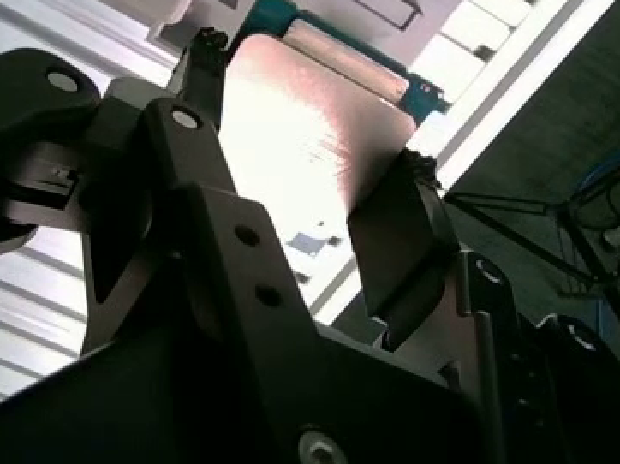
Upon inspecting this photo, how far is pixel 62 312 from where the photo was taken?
0.504 metres

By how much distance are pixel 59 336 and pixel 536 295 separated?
1.340 m

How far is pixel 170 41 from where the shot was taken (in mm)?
337

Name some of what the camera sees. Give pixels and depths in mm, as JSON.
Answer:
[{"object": "cpu", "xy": [309, 108], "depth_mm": 140}]

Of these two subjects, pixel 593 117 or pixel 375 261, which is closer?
pixel 375 261

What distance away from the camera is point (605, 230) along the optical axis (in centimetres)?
146.7

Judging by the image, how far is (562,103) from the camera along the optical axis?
4.399 feet

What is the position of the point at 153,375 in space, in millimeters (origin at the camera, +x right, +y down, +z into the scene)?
(-17, 15, 72)

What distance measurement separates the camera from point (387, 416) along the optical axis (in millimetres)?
83

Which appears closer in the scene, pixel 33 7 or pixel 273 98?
pixel 273 98

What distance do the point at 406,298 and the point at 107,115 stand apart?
0.065 metres

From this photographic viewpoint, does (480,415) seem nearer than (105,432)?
No

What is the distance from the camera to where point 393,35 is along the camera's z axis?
0.378 metres

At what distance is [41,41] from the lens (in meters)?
0.377

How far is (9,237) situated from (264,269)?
43 millimetres

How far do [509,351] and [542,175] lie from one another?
56.24 inches

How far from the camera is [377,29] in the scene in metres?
0.376

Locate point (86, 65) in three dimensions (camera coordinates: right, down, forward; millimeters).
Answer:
(-132, -98, 386)
